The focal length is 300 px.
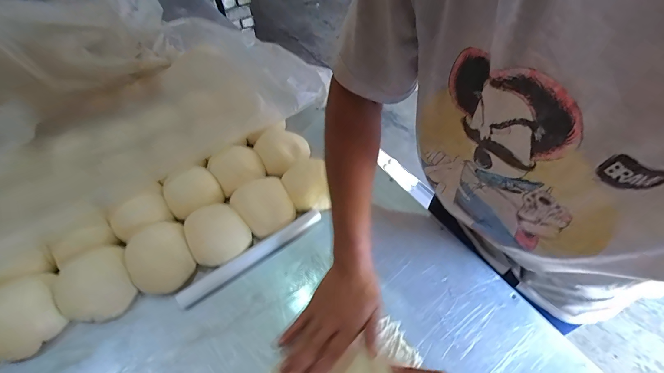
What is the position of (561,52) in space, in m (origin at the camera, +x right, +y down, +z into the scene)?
(0.139, -0.081, 0.183)

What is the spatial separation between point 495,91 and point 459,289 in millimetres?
331

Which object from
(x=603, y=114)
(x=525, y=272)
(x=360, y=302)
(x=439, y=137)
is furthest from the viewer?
(x=525, y=272)

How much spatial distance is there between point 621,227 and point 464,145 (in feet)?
0.461

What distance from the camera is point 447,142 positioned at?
0.328m

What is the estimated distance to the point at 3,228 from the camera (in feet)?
1.629

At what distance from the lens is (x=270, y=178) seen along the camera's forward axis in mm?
569

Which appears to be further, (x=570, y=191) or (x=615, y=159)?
(x=570, y=191)

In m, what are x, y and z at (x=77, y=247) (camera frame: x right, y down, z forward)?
(-0.392, 0.093, 0.468)

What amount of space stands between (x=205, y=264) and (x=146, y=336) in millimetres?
118

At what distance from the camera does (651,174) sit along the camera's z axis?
0.567 ft

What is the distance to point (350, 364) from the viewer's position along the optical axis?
1.297ft

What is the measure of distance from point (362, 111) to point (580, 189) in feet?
0.843

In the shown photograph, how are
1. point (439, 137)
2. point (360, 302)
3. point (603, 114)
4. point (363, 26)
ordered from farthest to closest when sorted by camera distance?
point (360, 302)
point (439, 137)
point (363, 26)
point (603, 114)

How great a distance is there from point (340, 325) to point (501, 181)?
0.263m

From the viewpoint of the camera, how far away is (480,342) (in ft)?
1.363

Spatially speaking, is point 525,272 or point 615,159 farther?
point 525,272

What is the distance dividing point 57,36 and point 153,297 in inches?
22.43

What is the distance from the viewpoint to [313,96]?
70.5cm

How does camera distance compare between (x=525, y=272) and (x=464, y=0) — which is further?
(x=525, y=272)

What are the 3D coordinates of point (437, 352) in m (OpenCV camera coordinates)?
(0.141, 0.222, 0.406)

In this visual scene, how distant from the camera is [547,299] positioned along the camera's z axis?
0.452m

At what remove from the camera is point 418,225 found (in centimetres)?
53.7
